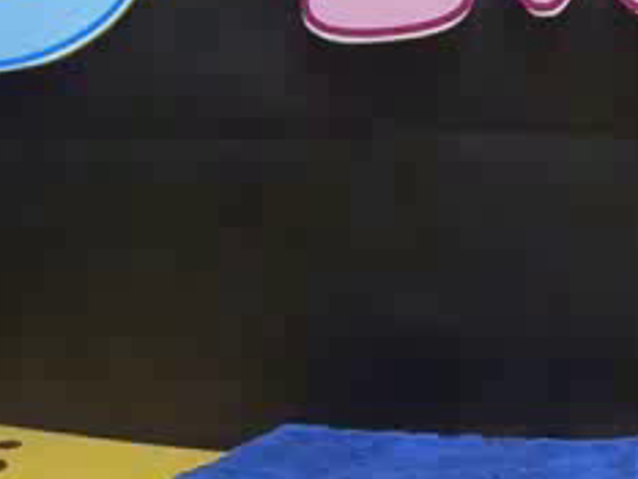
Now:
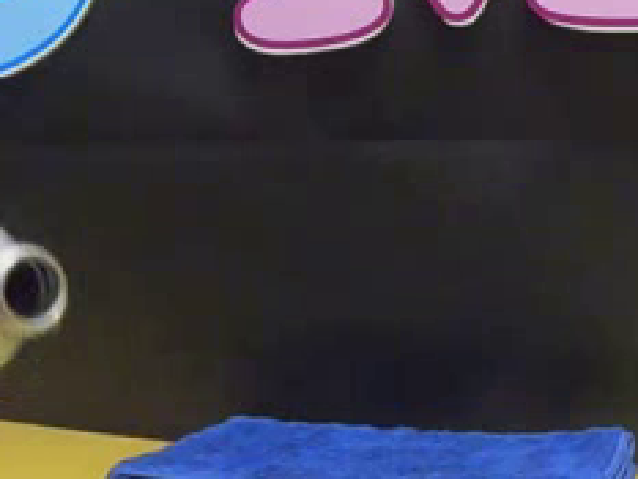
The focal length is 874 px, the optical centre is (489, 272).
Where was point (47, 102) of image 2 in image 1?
[89, 91]
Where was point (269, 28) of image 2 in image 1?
[340, 15]
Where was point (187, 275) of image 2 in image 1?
[241, 274]
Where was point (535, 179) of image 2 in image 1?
[617, 176]
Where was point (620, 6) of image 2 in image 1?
out of view
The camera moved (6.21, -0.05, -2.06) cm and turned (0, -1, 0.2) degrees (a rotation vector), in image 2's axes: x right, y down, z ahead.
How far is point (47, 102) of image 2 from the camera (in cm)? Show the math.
In image 1: (89, 91)
Lens distortion: too large to triangulate
Depth by eye ≈ 62.7 cm
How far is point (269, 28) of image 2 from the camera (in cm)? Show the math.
In image 1: (340, 15)
Lens distortion: too large to triangulate
Depth by eye ≈ 57.9 cm
